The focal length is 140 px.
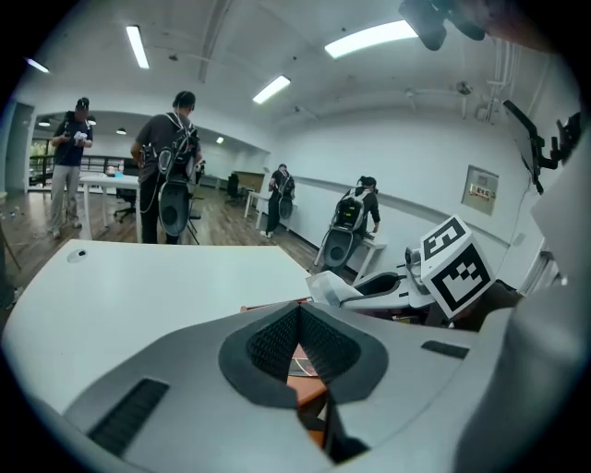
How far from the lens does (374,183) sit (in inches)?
59.84

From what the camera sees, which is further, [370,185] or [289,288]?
[370,185]

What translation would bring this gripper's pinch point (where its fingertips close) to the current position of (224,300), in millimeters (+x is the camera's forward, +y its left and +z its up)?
(147, 160, -85)

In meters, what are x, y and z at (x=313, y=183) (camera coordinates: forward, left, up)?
(3.020, -0.360, 1.154)

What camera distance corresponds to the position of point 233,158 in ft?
15.250

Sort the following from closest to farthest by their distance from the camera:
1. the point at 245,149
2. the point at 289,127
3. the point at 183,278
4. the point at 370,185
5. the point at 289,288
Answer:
the point at 183,278 < the point at 289,288 < the point at 370,185 < the point at 289,127 < the point at 245,149

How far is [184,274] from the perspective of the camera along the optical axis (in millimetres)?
272

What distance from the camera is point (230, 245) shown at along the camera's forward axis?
80.07 inches

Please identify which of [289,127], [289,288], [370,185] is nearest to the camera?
[289,288]

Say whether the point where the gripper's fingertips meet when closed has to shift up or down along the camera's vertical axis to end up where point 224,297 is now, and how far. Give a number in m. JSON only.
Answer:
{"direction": "down", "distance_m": 0.081}

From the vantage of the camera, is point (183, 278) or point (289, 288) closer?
point (183, 278)

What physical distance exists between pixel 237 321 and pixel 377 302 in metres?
0.161

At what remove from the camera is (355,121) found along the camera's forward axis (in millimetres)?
2170

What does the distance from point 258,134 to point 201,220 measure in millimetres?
2929

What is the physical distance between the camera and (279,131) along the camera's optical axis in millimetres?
3808

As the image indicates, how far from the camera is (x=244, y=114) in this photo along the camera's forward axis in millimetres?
2988

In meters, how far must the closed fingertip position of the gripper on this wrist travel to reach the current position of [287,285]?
0.292

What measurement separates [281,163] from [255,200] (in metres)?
1.595

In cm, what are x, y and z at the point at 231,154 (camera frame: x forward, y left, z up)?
(454.7, 248.0, 300.7)

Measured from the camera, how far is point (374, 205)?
1484mm

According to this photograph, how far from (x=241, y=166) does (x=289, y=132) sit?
2256mm

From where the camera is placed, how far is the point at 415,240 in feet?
5.330

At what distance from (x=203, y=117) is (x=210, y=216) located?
257.5cm

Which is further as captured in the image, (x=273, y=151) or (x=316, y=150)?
(x=273, y=151)

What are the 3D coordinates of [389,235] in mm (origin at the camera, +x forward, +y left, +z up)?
(1901, -1391, -6)

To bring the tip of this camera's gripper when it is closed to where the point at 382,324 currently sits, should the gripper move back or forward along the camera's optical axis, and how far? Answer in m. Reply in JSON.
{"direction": "back", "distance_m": 0.050}

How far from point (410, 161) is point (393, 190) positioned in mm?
526
